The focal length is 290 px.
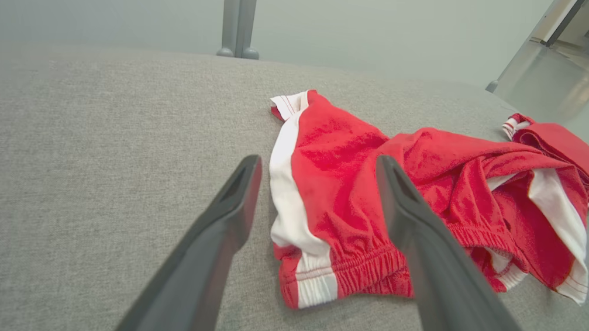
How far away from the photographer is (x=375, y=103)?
37.7 cm

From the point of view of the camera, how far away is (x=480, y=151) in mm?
242

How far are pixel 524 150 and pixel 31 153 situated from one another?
411 millimetres

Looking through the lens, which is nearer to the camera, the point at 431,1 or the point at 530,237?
the point at 530,237

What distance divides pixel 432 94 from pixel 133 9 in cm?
61.0

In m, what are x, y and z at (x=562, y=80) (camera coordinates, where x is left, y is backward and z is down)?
(-2.429, -2.327, -0.760)

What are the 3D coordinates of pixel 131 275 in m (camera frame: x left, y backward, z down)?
(0.093, -0.169, 0.063)

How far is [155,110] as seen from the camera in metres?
0.267

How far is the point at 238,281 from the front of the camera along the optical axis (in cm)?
18.1

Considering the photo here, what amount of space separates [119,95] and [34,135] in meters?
0.076

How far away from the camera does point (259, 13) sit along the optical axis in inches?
25.84

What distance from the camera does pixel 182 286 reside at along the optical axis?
64mm

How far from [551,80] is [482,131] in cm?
275.9

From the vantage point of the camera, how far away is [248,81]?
0.345 metres

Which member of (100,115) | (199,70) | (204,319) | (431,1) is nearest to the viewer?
(204,319)

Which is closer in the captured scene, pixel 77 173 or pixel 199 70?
pixel 77 173

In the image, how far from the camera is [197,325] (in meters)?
0.063

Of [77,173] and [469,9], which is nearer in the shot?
[77,173]

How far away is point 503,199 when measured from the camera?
26.0cm

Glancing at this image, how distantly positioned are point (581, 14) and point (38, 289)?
15.668ft

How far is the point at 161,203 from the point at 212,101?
132 millimetres

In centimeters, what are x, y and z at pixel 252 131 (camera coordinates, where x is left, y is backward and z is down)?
(4.0, -27.4, -3.3)

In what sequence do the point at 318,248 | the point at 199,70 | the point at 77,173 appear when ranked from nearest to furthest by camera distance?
the point at 318,248 < the point at 77,173 < the point at 199,70
